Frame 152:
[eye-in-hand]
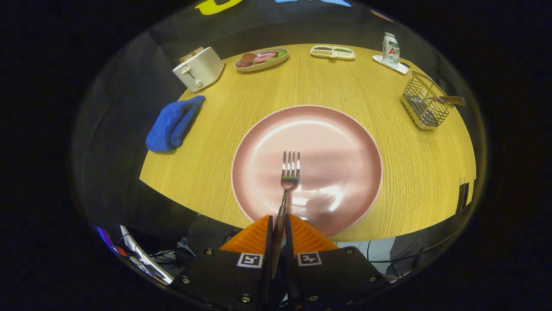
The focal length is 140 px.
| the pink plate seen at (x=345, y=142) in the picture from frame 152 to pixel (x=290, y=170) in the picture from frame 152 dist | 9.2 cm |
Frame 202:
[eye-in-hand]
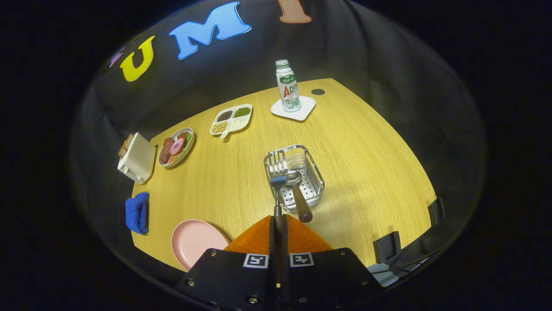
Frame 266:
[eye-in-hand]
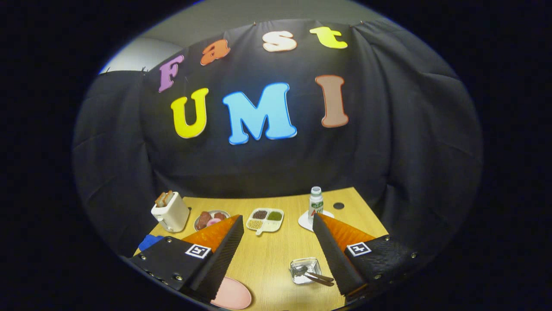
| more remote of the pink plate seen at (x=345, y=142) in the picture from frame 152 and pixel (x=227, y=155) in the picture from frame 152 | Pixel (x=227, y=155) in the picture from frame 152 |
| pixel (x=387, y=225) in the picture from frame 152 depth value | 12.8 cm |
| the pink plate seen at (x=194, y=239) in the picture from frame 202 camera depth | 24.3 cm |
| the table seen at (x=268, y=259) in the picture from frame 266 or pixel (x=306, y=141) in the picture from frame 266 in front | The table seen at (x=268, y=259) in the picture from frame 266 |
